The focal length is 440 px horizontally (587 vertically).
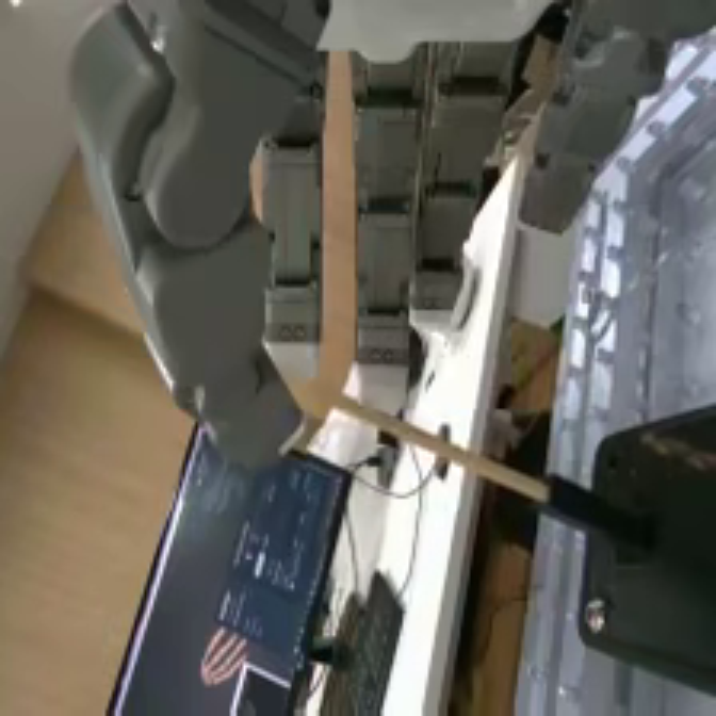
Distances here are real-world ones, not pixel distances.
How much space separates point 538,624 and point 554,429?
0.278 ft

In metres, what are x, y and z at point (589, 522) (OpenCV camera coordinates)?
(0.088, 0.049, 0.170)

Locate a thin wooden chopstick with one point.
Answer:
(455, 455)

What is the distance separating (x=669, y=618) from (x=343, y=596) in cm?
96.4

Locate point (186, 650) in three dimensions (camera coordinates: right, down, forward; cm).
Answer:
(-32.7, 41.3, 80.8)

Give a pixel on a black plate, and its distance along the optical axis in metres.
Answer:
[663, 551], 0.161 metres

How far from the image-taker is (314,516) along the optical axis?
2.789 feet

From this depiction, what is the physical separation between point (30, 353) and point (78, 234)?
565 millimetres

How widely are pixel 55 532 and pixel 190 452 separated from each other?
6.413 ft

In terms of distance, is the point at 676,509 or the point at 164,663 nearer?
the point at 676,509

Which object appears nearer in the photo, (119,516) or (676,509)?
(676,509)

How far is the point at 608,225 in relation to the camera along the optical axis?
27.2cm

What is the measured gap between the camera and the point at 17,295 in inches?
95.30

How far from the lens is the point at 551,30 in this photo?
80.53 inches

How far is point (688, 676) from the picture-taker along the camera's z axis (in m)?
0.139

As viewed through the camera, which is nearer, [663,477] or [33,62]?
[663,477]

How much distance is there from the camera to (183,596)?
82.4cm

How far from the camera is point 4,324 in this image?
238.3 cm

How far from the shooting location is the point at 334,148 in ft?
10.530
